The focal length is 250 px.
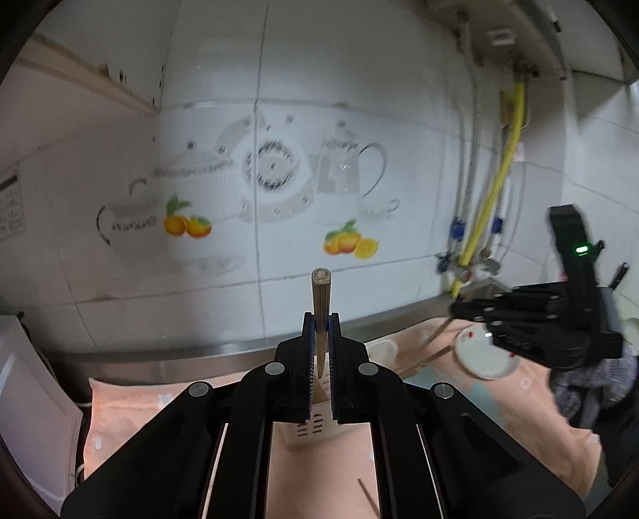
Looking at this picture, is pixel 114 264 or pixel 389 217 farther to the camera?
pixel 389 217

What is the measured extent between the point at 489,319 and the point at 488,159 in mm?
453

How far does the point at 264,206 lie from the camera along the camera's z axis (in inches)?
12.35

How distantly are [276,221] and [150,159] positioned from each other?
7.57 inches

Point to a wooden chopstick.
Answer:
(320, 304)

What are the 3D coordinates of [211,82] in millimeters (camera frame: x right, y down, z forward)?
(-135, -214, 220)

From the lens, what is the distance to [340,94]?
11.23 inches

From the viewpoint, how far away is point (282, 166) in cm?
30.1

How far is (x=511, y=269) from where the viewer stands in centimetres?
55.4

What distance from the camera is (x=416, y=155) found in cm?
36.8

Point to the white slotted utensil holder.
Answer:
[310,429]

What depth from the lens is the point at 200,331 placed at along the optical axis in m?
0.348

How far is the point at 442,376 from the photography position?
445 mm

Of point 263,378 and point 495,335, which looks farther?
point 495,335

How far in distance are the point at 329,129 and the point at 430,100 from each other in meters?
0.208

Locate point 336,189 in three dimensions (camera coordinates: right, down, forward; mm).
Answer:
(21, -98, 342)

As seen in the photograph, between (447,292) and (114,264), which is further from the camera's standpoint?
(447,292)

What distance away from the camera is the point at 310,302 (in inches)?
15.90

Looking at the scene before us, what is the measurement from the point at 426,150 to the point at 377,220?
158 mm
